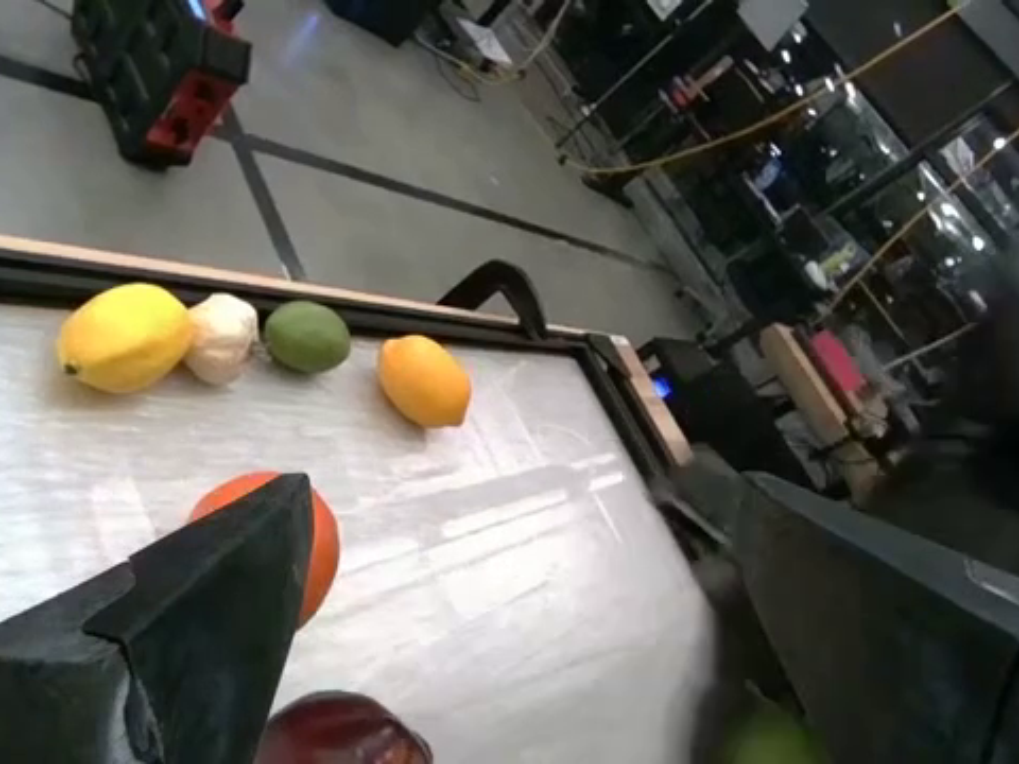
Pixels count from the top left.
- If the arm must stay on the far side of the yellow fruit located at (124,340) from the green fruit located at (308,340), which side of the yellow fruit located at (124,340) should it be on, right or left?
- Left
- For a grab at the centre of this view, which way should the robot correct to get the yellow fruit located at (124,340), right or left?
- Left
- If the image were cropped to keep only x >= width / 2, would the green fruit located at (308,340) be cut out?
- Yes
